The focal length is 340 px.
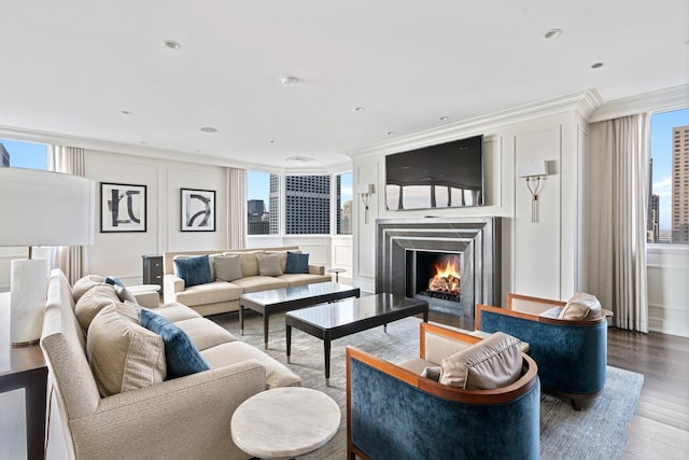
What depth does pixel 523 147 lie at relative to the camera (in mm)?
3977

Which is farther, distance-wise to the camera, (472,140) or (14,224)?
(472,140)

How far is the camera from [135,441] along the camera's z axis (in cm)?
128

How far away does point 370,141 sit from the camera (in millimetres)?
5449

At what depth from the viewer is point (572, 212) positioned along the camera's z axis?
141 inches

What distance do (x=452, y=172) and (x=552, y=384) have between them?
2943mm

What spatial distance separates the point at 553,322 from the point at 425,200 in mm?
2881

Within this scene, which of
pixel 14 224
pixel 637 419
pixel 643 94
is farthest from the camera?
pixel 643 94

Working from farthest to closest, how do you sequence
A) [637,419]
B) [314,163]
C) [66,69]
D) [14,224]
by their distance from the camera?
[314,163] > [66,69] > [637,419] > [14,224]

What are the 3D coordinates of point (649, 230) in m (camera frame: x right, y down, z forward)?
(3.46, 0.00, 3.80)

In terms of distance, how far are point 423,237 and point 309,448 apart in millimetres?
4002

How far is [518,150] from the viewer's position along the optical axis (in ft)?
13.2

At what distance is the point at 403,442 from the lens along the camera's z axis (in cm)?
142

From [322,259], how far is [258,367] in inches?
239

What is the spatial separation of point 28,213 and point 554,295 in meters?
4.42

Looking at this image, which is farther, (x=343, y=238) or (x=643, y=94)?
(x=343, y=238)

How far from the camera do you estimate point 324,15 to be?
219 centimetres

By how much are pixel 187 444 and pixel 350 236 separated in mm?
5913

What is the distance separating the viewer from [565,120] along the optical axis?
11.9ft

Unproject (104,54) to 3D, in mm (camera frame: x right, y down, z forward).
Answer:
(-1891, -1385, 2648)

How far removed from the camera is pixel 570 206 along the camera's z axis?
3602mm

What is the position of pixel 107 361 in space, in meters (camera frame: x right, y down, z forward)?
(-0.97, 0.53, 1.37)

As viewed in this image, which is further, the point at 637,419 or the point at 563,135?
the point at 563,135
